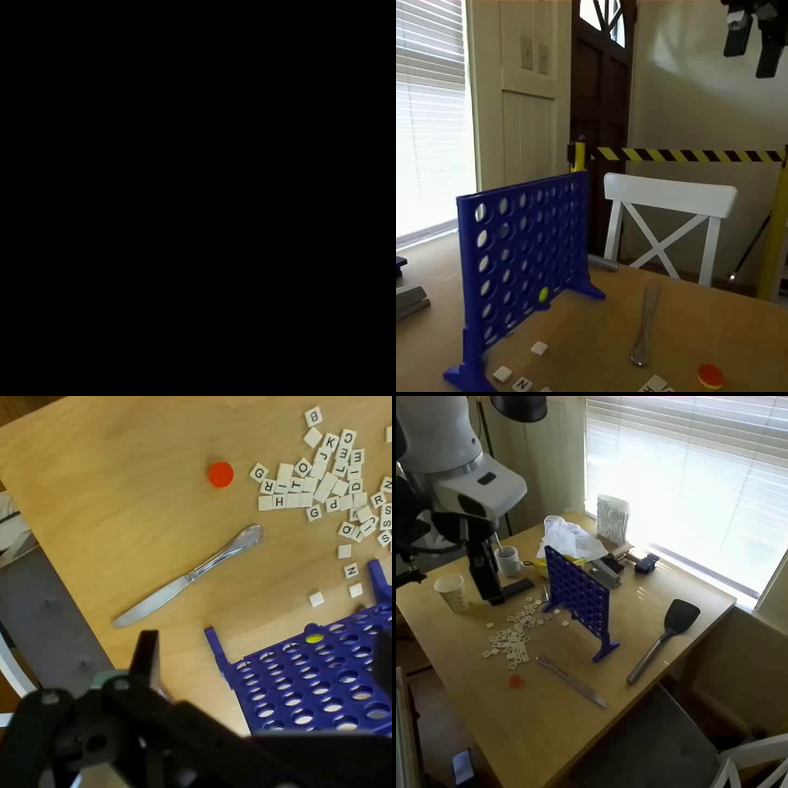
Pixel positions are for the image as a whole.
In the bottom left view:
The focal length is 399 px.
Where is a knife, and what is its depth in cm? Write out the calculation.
Pixel: (192, 576)
Edges: (119, 627), (261, 528)
Size in the image = sqrt((261 - 119)^2 + (627 - 528)^2) = 173 px
True size ≈ 24.4 cm
Distance = focal length * true size / size in the image = 399 * 24.4 / 173 = 56.3 cm
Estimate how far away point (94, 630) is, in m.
0.577
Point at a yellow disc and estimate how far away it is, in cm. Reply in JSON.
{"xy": [314, 638], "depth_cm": 55.7}
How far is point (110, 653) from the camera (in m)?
0.595
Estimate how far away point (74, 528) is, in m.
0.521
